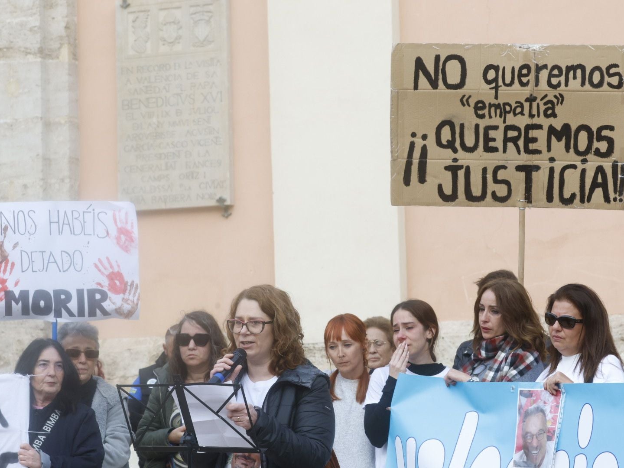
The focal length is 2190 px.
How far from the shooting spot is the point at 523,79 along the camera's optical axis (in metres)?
11.0

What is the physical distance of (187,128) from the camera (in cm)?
1738

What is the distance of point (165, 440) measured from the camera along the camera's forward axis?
8.87m

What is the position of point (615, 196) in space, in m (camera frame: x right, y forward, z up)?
(1.50, 10.82, 0.18)

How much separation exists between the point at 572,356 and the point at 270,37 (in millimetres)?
8537

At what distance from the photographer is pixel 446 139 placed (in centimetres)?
1102

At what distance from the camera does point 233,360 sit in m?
8.07

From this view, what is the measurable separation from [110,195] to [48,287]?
645 centimetres

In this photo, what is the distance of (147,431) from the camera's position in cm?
904

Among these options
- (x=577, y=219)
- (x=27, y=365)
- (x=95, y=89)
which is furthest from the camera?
(x=95, y=89)

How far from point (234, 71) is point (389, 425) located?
27.1 feet

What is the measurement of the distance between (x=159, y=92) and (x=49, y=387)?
27.1ft

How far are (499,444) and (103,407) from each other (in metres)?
2.41

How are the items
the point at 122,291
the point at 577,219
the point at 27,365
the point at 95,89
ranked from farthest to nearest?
the point at 95,89, the point at 577,219, the point at 122,291, the point at 27,365

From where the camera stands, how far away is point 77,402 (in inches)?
378

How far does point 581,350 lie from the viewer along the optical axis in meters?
8.70

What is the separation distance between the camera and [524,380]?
9.44m

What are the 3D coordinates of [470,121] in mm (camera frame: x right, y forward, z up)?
(795, 11006, 562)

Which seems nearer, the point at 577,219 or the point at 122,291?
the point at 122,291

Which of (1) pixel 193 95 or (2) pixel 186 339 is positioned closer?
(2) pixel 186 339

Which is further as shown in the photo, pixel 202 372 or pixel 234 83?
pixel 234 83

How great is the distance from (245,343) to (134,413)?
184 centimetres

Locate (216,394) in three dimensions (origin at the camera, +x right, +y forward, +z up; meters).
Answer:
(-0.33, 7.71, -0.56)
